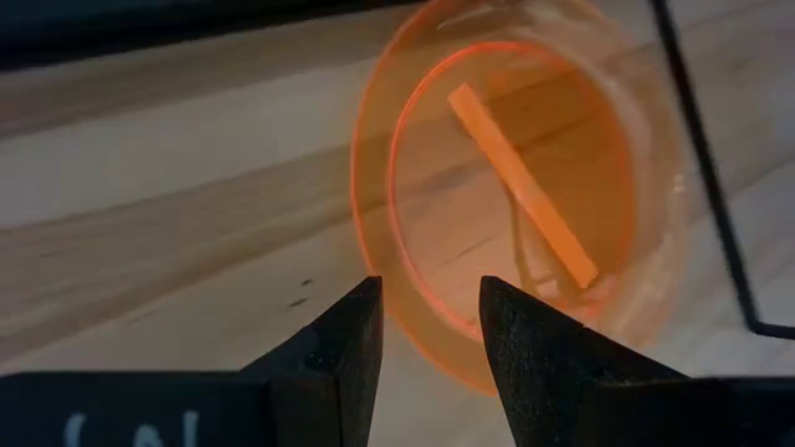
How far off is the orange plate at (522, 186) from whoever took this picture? 16.1 cm
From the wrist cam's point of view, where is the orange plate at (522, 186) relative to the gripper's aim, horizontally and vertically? 3.8 cm right, then 1.6 cm up
